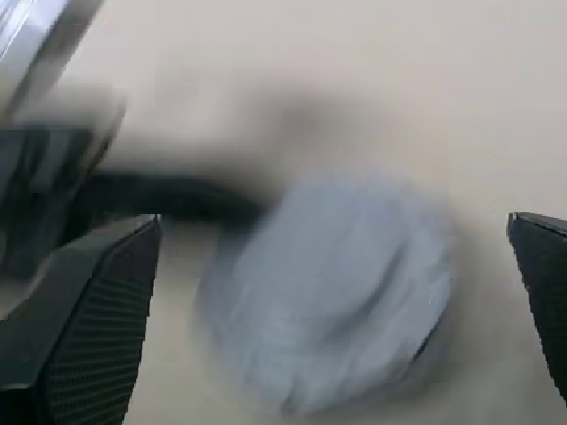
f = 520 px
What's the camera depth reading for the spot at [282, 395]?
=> 13.5 centimetres
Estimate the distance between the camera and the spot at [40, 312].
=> 6.6 centimetres
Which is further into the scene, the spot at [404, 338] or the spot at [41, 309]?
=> The spot at [404, 338]
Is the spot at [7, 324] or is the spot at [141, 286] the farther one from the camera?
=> The spot at [141, 286]
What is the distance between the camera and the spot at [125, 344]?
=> 8.3 centimetres
